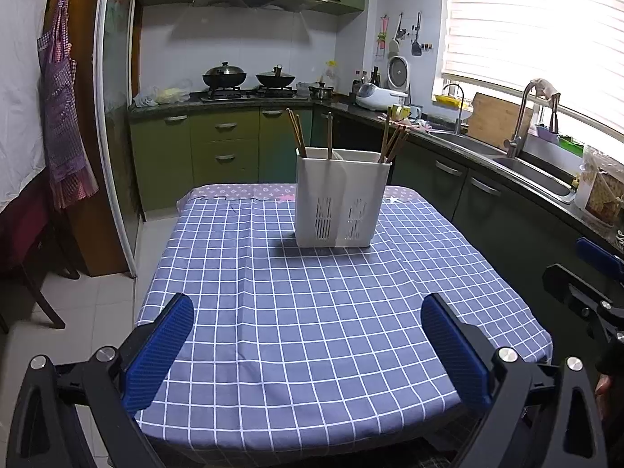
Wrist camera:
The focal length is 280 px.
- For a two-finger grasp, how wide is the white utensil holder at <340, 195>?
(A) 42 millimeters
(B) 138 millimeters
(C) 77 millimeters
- B
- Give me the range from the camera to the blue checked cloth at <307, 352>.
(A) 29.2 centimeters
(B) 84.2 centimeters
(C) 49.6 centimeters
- A
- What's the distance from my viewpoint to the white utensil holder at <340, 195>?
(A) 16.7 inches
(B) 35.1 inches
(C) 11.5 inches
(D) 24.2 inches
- A
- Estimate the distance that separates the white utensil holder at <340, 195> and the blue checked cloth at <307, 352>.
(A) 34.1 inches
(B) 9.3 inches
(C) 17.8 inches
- B
